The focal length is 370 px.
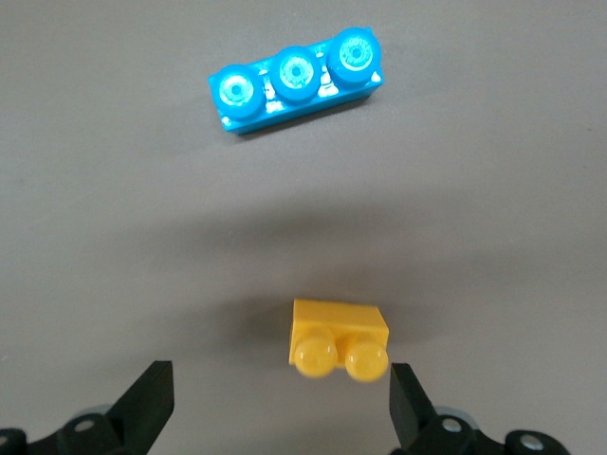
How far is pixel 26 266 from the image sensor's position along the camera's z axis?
0.841 feet

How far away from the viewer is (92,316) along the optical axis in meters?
0.27

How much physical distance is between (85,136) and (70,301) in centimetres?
11.9

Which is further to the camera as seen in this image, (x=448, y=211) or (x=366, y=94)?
(x=448, y=211)

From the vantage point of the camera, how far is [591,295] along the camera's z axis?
0.28 meters

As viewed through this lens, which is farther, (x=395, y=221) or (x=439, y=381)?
(x=439, y=381)

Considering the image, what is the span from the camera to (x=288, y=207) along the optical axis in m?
0.25

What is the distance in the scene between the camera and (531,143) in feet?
0.82

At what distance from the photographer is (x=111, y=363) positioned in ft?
0.90

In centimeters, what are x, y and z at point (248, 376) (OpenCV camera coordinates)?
(-4.4, 11.1, 28.0)

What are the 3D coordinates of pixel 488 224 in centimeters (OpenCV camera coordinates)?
(13.1, -0.5, 26.2)

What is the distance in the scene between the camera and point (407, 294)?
271mm

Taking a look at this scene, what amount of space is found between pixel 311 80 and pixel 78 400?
0.944 ft

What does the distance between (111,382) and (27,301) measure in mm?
84

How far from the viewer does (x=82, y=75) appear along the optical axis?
23.2 centimetres

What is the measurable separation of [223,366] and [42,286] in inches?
5.57
